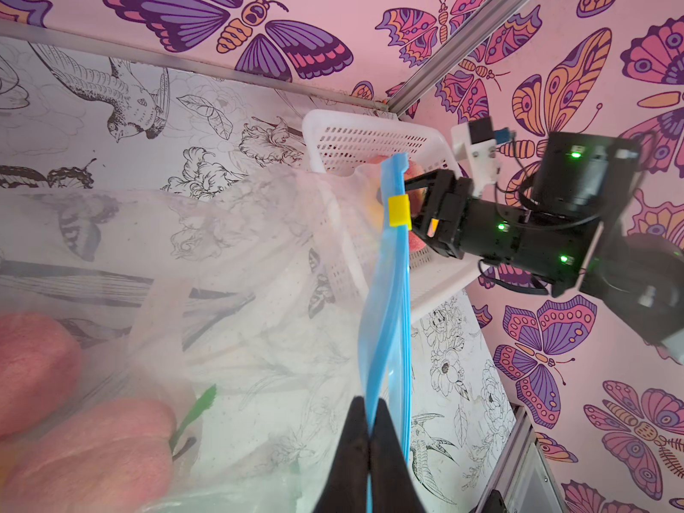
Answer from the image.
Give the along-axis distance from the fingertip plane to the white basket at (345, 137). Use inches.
Approx. 14.3 inches.
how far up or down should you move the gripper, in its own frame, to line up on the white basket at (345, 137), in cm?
Up: 3.9 centimetres.
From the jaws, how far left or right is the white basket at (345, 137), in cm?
Left: 3.5 centimetres.
